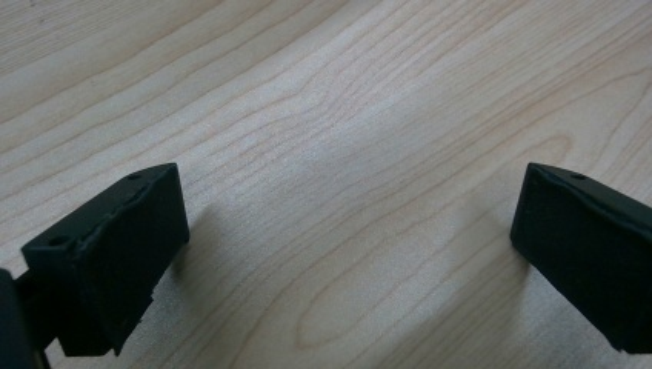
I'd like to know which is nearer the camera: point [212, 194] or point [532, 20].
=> point [212, 194]
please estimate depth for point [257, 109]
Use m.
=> 0.113 m
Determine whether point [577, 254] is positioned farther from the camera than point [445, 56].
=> no
